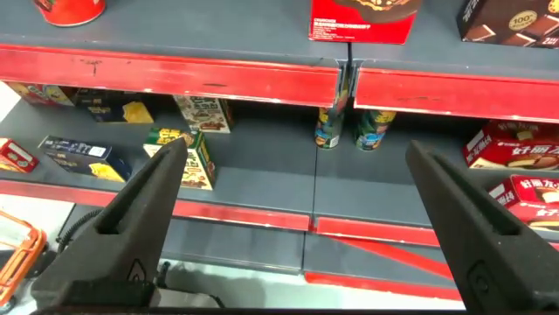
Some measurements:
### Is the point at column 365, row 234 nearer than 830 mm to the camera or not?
Yes.

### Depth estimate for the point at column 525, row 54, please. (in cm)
Approximately 26.4 cm.

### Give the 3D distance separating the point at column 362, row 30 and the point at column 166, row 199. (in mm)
Approximately 247 mm.

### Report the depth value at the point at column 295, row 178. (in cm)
Approximately 62.1 cm.

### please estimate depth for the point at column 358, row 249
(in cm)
Approximately 86.6 cm.

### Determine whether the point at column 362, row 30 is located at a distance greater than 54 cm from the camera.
No.

